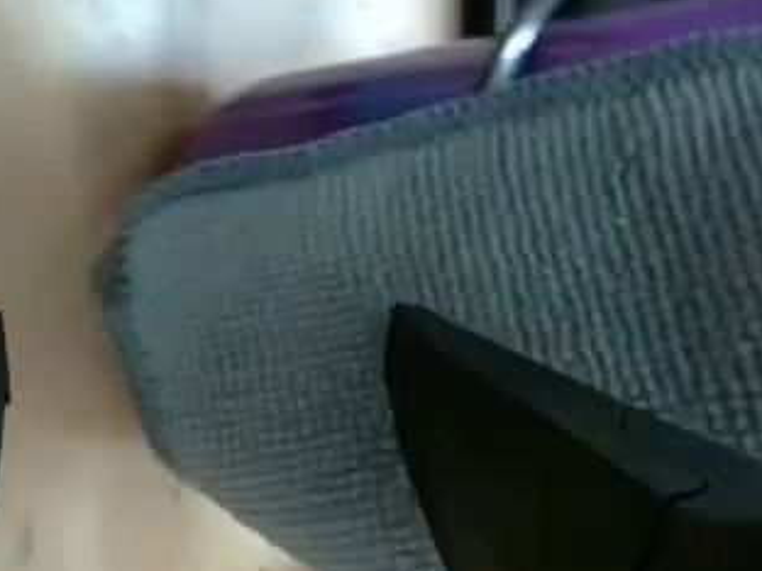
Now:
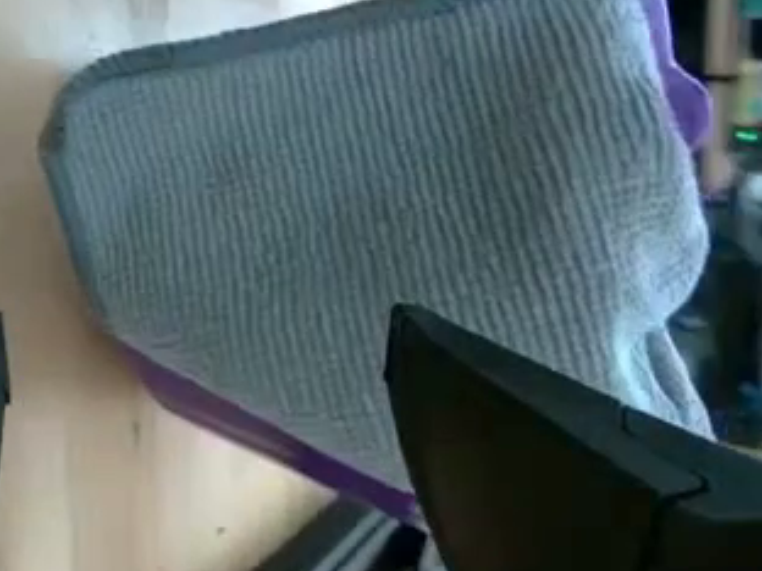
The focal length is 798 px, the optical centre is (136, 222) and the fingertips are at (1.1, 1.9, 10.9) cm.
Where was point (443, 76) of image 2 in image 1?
[625, 183]
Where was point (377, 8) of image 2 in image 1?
[533, 89]
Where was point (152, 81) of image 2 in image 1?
[239, 195]
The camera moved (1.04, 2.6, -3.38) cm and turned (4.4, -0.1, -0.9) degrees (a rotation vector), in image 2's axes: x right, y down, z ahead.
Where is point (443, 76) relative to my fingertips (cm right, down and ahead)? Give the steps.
In image 1: (625, 183)
Lens distortion: small
Without the rotation = (625, 183) rotated by (-4.4, 0.1, 0.9) degrees = (627, 252)
Shift in x = 627 − 443 = 184 px
Pixels from centre = 627 − 136 = 491 px
Depth = (focal length × move right − pixels from centre × move ahead) ÷ shift = (798 × 1.04 − 491 × (-3.38)) ÷ 184 = (829.92 − (-1659.58)) ÷ 184 = 2489.5 ÷ 184 = 13.5 cm
Right of the camera = (x − centre x) × depth ÷ focal length = (443 − 136) × 13.5 ÷ 798 = 5.2 cm
Down from the camera = (y − centre y) × depth ÷ focal length = (76 − 222) × 13.5 ÷ 798 = -2.5 cm
From the fingertips = (right, down, depth) − fingertips = (5.2, -2.5, 13.5) − (1.1, 1.9, 10.9) = (4.1, -4.4, 2.6) cm
If I closed now, would that point be between the fingertips? no
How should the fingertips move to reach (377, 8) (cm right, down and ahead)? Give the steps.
In image 1: (533, 89)
Lens distortion: small
Without the rotation = (533, 89) rotated by (-4.4, 0.1, 0.9) degrees = (533, 157)
Shift in x = 533 − 377 = 156 px
Pixels from centre = 533 − 136 = 397 px
Depth = (focal length × move right − pixels from centre × move ahead) ÷ shift = (798 × 1.04 − 397 × (-3.38)) ÷ 156 = (829.92 − (-1341.86)) ÷ 156 = 2171.78 ÷ 156 = 13.9 cm
Right of the camera = (x − centre x) × depth ÷ focal length = (377 − 136) × 13.9 ÷ 798 = 4.2 cm
Down from the camera = (y − centre y) × depth ÷ focal length = (8 − 222) × 13.9 ÷ 798 = -3.7 cm
From the fingertips = (right, down, depth) − fingertips = (4.2, -3.7, 13.9) − (1.1, 1.9, 10.9) = (3.1, -5.6, 3.0) cm
If I closed now, would that point be between the fingertips? no
